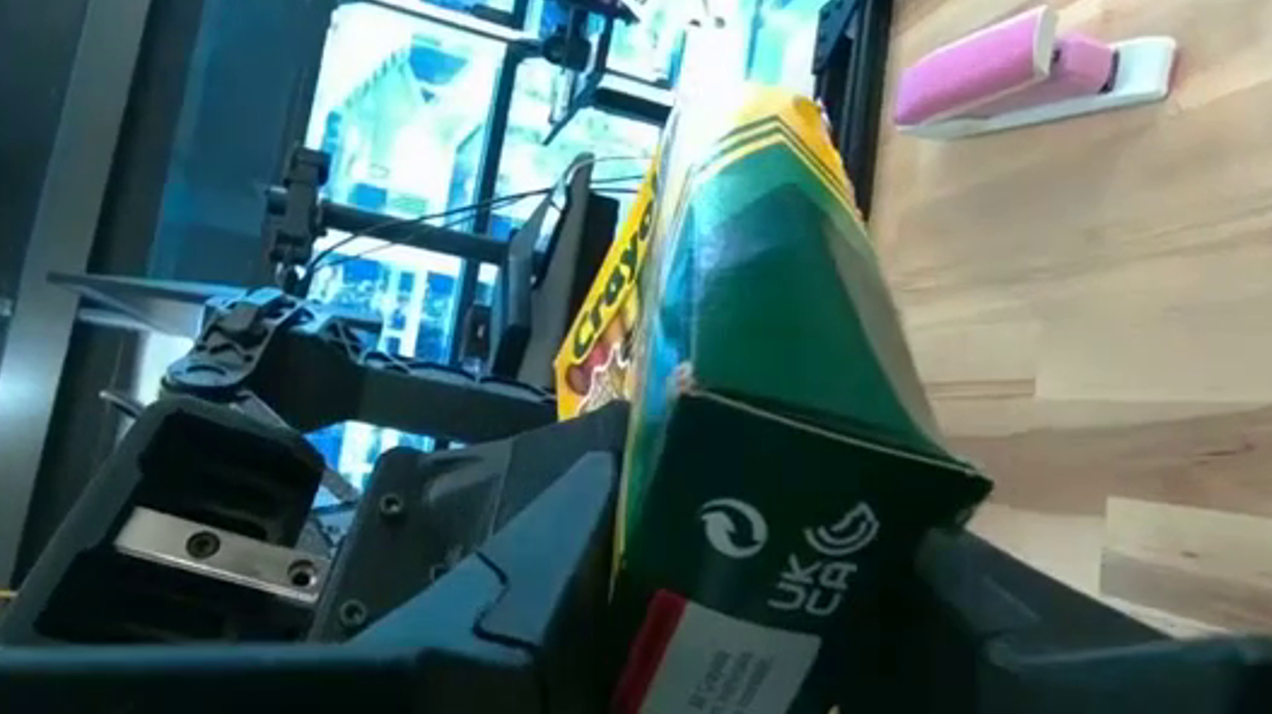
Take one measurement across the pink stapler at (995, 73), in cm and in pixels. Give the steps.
Physical size ≈ 14.2 cm
Edges: (899, 92), (1172, 41)
Size in pixels = √((1172 − 899)² + (92 − 41)²) = 278 px
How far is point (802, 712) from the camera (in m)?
0.084
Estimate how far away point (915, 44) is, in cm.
57.8
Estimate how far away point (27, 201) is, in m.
2.483
